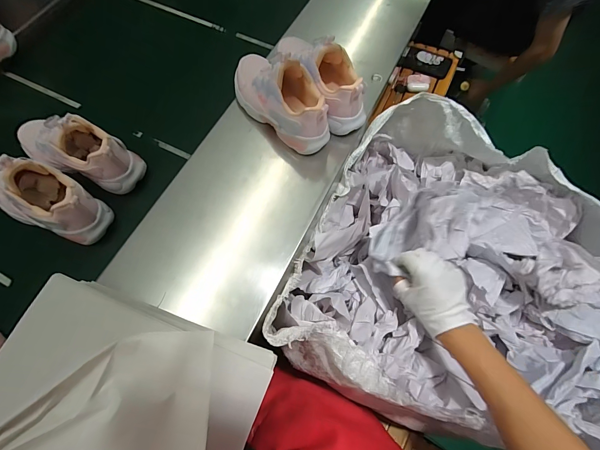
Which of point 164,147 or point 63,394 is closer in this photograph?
point 63,394

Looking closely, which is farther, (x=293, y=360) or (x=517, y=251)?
(x=517, y=251)

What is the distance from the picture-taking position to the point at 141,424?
0.793 feet

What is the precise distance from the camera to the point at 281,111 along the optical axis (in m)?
0.498

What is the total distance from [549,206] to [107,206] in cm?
72.5

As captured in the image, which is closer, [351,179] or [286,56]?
[286,56]

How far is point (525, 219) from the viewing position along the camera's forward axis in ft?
1.847

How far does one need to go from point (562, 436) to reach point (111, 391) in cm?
41.8

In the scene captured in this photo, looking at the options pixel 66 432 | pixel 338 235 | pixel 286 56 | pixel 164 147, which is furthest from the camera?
pixel 164 147

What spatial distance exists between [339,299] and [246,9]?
29.72 inches

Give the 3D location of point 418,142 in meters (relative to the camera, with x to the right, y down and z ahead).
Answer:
(0.241, -0.167, 0.652)

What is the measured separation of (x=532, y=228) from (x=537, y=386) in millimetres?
262

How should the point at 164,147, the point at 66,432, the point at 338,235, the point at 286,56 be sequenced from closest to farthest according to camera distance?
1. the point at 66,432
2. the point at 286,56
3. the point at 338,235
4. the point at 164,147

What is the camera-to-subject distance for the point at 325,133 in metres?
0.523

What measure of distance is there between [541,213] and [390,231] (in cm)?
27.9

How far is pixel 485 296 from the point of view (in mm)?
523

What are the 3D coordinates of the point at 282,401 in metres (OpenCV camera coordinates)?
(-0.027, 0.280, 0.500)

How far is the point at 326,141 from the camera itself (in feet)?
1.759

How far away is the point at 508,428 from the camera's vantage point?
13.57 inches

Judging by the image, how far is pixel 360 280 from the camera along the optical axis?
56.2cm

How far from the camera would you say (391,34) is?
0.659 m

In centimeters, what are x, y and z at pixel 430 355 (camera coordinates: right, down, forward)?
(21.3, 21.2, 51.5)

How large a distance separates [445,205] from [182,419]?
439 mm
